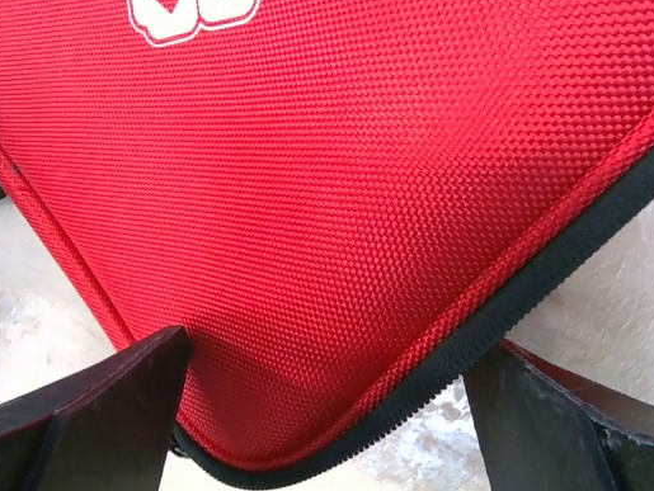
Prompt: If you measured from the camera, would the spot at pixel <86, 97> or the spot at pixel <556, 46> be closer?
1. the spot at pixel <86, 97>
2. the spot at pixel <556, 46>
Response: 2.

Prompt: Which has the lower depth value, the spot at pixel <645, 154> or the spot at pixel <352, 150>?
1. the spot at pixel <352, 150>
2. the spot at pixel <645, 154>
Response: 2.

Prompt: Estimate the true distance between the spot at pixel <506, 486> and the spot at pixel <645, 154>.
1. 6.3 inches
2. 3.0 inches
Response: 2.

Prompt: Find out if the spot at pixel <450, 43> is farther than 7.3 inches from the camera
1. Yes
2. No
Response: 2.

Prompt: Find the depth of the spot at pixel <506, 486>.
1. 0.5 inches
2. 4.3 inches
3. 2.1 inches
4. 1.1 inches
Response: 2.

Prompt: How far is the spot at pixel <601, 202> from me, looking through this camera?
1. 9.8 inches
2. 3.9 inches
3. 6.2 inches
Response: 2.

